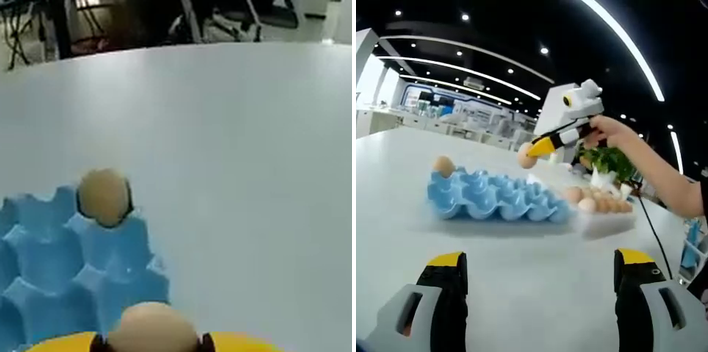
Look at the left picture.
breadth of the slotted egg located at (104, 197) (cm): 4.1
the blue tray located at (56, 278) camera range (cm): 20.9
